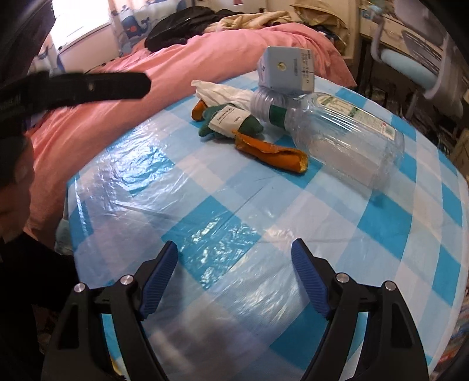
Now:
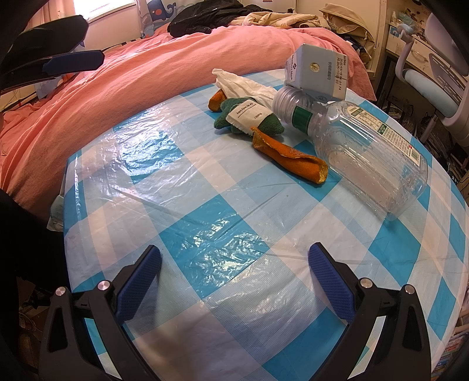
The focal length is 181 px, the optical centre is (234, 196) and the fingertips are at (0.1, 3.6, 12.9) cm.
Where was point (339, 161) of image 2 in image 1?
[319, 149]
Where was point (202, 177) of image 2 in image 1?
[194, 182]
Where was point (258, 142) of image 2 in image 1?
[240, 143]
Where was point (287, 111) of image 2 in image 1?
[264, 111]
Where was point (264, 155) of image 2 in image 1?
[247, 154]
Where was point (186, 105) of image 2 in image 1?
[172, 118]
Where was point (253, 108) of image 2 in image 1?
[232, 113]
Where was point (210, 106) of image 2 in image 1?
[193, 117]
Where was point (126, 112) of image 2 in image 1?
[116, 132]
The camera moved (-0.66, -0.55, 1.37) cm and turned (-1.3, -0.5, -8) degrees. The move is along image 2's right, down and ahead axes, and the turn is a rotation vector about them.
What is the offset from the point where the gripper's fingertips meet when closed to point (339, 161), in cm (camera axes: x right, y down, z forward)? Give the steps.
In image 1: (319, 149)
Lens distortion: too large to triangulate
Depth by eye: about 13.8 cm
Right of the camera: about 9.3 cm
Down from the camera: about -3.1 cm
From the fingertips = (right, down, depth) - fingertips = (9.3, -3.1, 13.8) - (0.1, 3.6, 12.9) = (9.2, -6.7, 0.9) cm
If I closed now, would that point be between the fingertips? no
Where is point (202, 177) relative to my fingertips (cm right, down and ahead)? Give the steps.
In image 1: (194, 182)
Lens distortion: small
With the camera's turn undone = (194, 182) rotated by (1.3, 0.5, 8) degrees = (198, 173)
Parallax in x = 198 - 202 = -4 px, too small to triangulate
Depth by eye: about 14.7 cm
Right of the camera = (x - centre x) * depth / focal length = (202 - 234) * 14.7 / 181 = -2.6 cm
Down from the camera = (y - centre y) * depth / focal length = (177 - 196) * 14.7 / 181 = -1.5 cm
From the fingertips = (right, down, depth) - fingertips = (-2.6, -1.5, 14.7) - (0.1, 3.6, 12.9) = (-2.7, -5.1, 1.8) cm
If I closed now, would that point be between the fingertips? no
